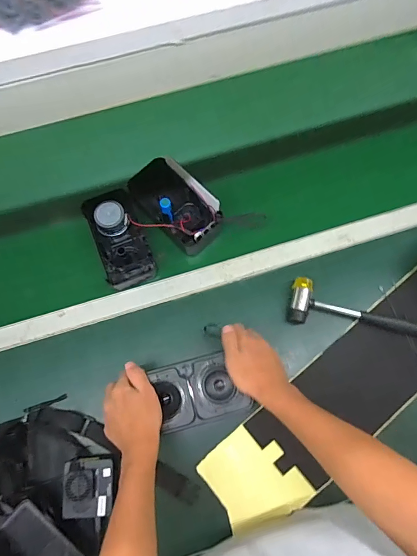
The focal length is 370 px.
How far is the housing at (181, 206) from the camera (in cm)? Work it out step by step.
Endpoints: (140, 170), (213, 240)
Real span ~ 19.0 cm
Span in pixels = sqrt((213 - 140)**2 + (240 - 170)**2) = 101 px
Depth = focal length * real span / span in pixels = 370 * 19.0 / 101 = 69.6 cm
